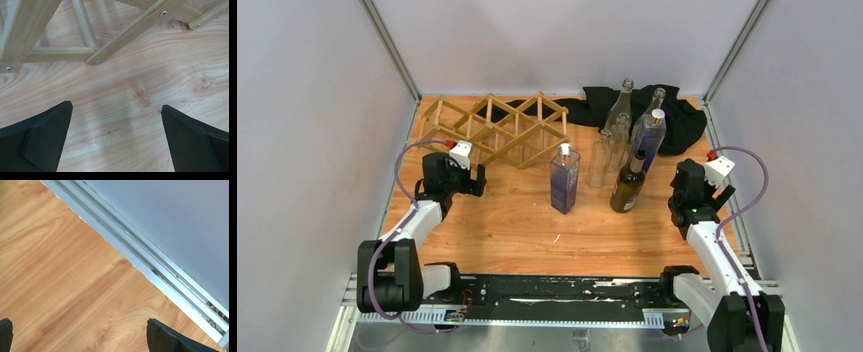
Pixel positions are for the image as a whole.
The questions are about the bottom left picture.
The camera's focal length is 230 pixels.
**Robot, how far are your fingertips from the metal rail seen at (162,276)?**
roughly 9.0 inches

